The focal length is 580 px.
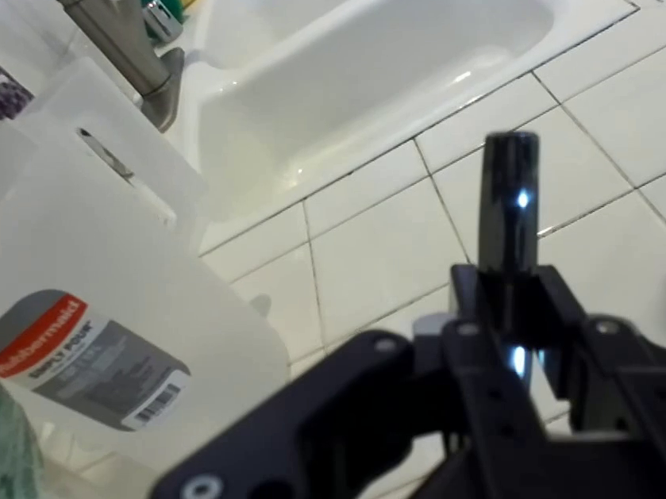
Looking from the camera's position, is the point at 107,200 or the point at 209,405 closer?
the point at 107,200

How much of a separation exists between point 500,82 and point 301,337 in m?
0.263

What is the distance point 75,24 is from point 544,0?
622 mm

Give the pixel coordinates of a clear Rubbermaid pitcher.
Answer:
(90, 270)

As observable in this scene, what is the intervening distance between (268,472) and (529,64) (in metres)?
0.453

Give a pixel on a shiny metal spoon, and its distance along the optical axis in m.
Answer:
[509, 198], 0.156 m

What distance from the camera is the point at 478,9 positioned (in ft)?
2.408

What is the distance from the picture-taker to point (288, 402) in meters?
0.104

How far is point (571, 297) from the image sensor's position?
141 millimetres

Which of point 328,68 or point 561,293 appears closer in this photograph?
point 561,293

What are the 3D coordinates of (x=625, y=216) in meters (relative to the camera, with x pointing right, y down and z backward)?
(0.173, -0.019, -0.328)

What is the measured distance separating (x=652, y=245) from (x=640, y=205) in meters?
0.031

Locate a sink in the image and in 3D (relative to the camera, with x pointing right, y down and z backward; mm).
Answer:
(367, 72), at (48, -245, -802)

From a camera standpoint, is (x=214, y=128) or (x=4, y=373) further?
(x=214, y=128)

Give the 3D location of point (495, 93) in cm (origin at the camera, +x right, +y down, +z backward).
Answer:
(13.4, -12.9, -46.6)

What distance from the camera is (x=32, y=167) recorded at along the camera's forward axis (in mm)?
268

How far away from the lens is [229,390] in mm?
350

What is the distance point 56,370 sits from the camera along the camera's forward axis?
0.925 feet

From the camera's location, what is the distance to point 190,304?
0.331 meters

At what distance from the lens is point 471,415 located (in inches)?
3.55
